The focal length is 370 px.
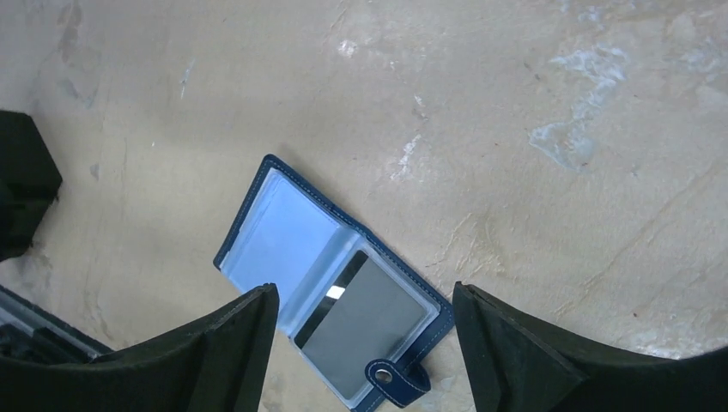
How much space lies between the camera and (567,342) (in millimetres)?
82

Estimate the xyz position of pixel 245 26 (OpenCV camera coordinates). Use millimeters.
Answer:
(-91, -134, 268)

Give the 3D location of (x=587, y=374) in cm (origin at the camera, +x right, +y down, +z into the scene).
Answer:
(3.5, 2.7, 6.0)

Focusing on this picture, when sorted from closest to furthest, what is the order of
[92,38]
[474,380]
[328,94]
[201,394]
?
[201,394] → [474,380] → [328,94] → [92,38]

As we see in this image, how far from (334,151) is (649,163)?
0.551 ft

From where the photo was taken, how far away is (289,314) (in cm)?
25.6

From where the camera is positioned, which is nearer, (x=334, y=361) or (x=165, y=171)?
(x=334, y=361)

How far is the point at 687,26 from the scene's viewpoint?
6.20 inches

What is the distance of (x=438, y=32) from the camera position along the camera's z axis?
206 millimetres

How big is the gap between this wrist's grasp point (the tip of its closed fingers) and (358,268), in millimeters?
81

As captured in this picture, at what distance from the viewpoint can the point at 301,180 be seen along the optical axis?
23.8 centimetres

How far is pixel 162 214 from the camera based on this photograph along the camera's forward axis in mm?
325

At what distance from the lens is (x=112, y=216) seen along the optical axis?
1.184 ft

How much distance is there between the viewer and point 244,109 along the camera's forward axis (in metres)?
0.273

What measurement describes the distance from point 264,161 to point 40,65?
356 millimetres

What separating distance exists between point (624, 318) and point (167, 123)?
0.347 metres

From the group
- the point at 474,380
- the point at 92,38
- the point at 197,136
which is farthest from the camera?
the point at 92,38

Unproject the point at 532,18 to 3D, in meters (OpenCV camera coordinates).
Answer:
(0.081, -0.096, 0.184)

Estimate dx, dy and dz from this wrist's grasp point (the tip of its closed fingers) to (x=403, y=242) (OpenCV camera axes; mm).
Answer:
(21, -7, 76)

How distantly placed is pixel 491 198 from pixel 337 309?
0.116 meters

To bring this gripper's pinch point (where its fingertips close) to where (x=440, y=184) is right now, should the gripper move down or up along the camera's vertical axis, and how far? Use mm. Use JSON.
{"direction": "up", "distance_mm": 41}

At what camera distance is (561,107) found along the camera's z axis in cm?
18.1

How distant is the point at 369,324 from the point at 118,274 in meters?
0.283

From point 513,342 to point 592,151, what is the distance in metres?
0.127

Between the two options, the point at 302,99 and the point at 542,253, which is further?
the point at 302,99

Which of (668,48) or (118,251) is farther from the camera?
(118,251)

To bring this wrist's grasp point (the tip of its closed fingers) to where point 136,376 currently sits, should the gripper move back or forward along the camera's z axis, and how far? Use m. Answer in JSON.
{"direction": "back", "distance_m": 0.090}
